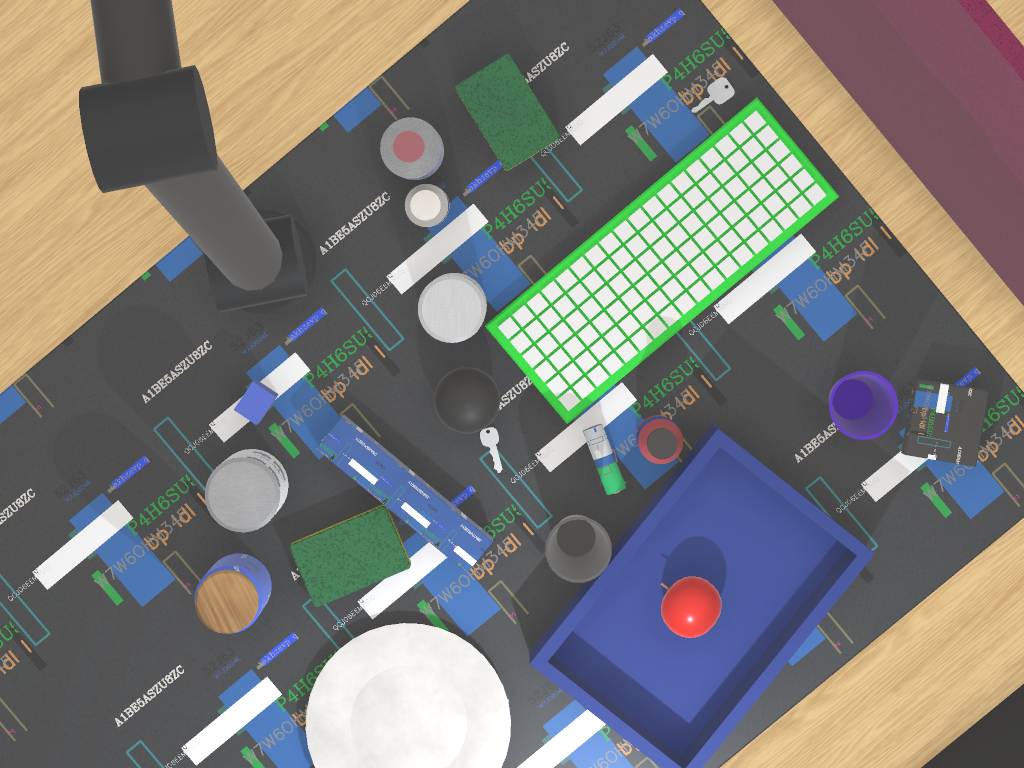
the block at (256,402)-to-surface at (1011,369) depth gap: 2.7 ft
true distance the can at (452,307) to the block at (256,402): 0.8 ft
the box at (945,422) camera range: 9.4 ft
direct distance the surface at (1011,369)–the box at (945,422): 2.7 ft
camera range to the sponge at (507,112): 9.3 ft
